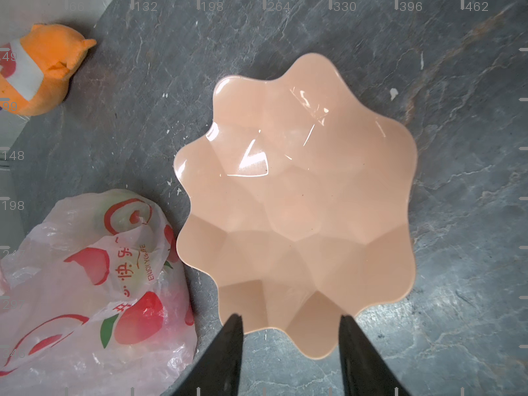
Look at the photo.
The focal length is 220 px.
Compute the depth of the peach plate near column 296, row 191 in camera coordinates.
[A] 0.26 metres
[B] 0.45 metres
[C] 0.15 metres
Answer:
A
